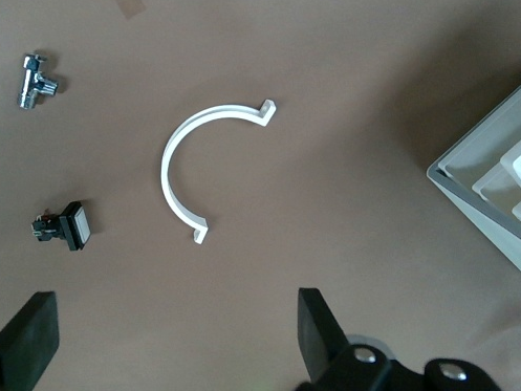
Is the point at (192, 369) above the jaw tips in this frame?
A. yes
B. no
B
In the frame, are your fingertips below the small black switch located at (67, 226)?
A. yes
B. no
A
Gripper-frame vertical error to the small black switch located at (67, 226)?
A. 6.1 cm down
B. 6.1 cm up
A
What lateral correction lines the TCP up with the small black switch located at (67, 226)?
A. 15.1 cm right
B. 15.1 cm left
B
